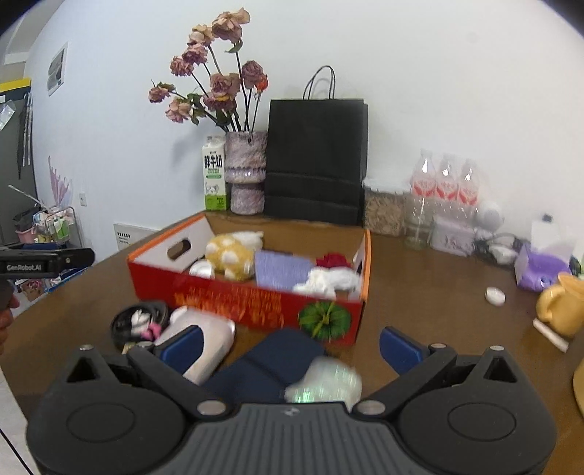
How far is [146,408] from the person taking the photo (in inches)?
1.95

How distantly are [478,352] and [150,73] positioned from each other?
1.32 metres

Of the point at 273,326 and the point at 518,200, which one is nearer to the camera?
the point at 273,326

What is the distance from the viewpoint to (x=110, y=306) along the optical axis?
35.7 centimetres

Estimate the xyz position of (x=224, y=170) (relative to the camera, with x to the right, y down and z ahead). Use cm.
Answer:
(-20.6, -28.0, 76.1)

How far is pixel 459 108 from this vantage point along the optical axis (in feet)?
1.72

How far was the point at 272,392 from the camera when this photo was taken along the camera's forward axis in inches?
8.64

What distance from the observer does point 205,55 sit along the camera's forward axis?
477mm

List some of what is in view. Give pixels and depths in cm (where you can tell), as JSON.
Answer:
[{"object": "grain jar", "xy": [385, 208], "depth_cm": 61.7}, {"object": "purple tissue pack", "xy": [540, 267]}, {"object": "yellow mug", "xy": [562, 305]}, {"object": "dark blue cloth", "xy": [270, 362], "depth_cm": 24.8}, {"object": "red cardboard box", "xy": [234, 300], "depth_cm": 31.1}, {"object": "yellow plush toy", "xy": [230, 256], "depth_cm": 40.7}]

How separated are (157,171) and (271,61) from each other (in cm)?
63.9

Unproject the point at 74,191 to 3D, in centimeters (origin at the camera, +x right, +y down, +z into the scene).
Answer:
(-144.6, -47.6, 131.2)

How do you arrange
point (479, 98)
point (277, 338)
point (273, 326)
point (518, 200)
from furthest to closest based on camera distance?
1. point (518, 200)
2. point (479, 98)
3. point (273, 326)
4. point (277, 338)

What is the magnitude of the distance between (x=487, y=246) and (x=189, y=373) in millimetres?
697

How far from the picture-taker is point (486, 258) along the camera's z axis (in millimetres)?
541

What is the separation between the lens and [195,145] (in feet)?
2.83

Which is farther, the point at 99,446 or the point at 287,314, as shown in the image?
the point at 287,314

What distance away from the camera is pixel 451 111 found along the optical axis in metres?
0.54

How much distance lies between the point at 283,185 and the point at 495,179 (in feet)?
1.93
